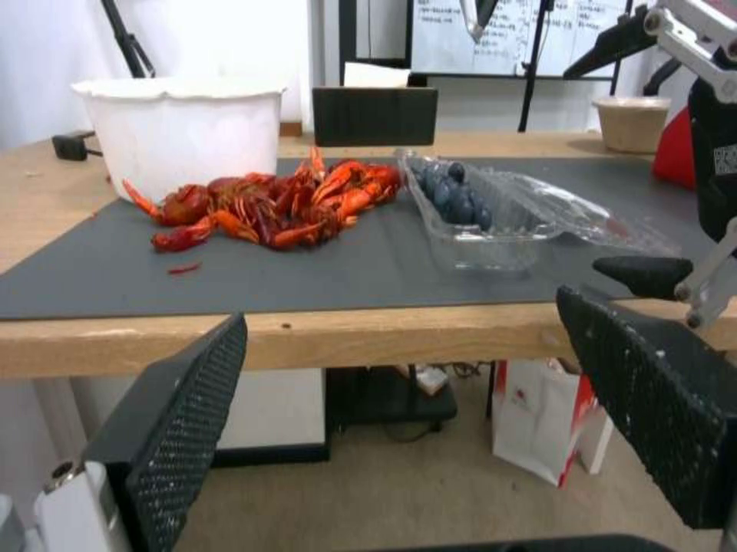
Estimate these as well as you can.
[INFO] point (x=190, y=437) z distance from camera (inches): 3.3
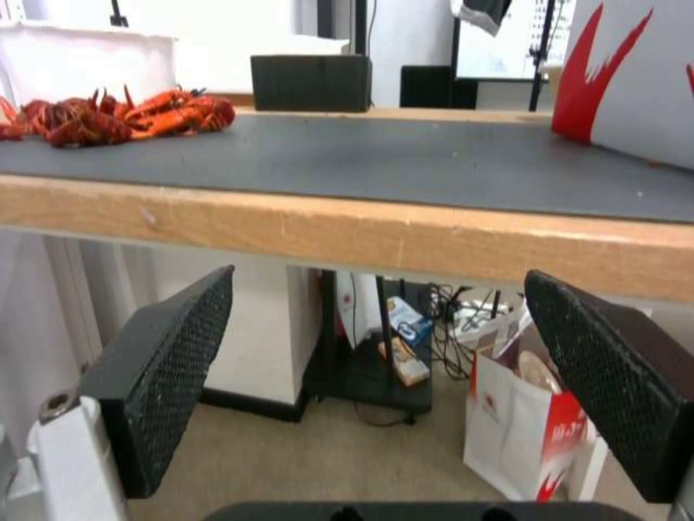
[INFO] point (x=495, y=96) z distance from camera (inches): 100.9
